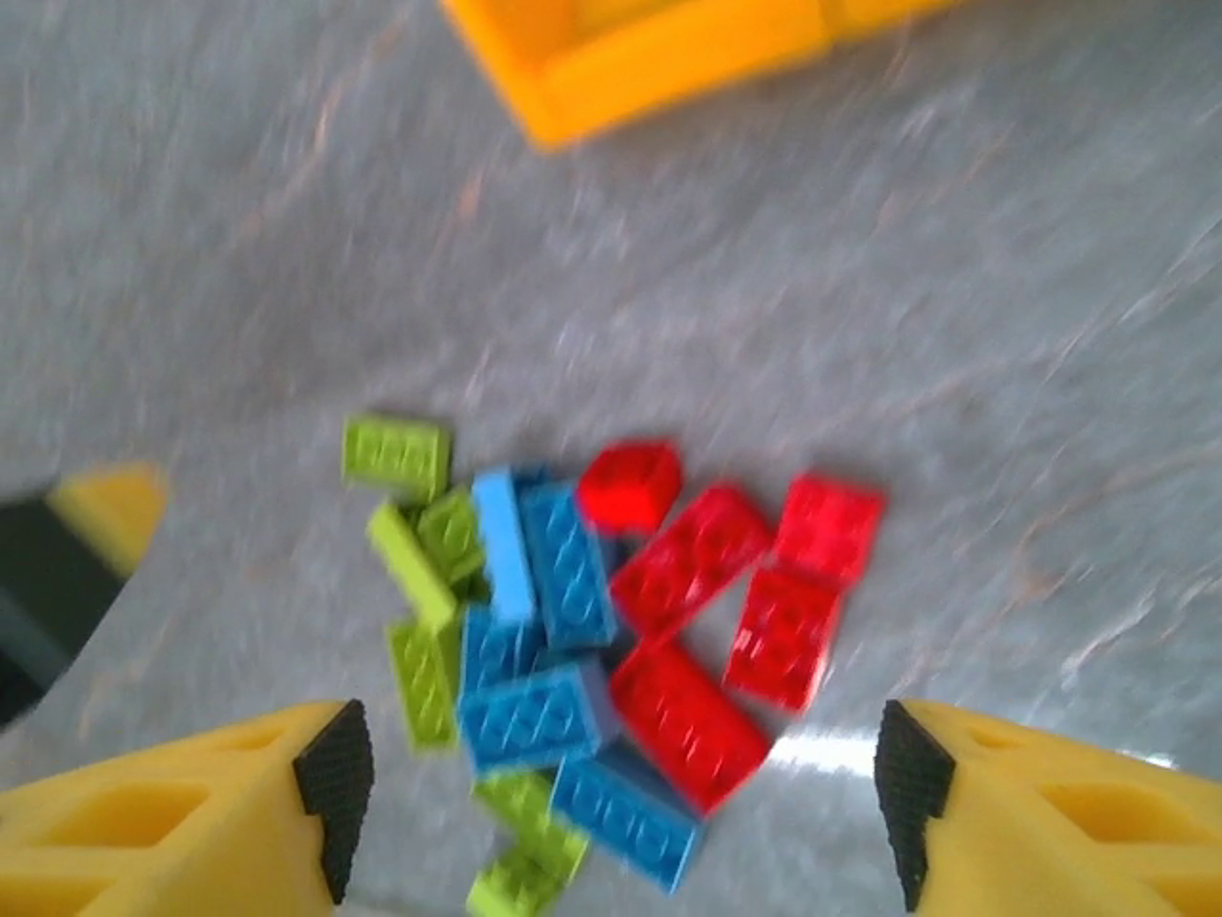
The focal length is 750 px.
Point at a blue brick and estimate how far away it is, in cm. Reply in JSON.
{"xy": [566, 554], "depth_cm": 31.3}
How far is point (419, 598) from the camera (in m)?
0.343
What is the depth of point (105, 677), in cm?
54.7
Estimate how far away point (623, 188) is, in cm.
31.3
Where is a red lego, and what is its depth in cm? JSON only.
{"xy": [718, 535], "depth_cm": 28.2}
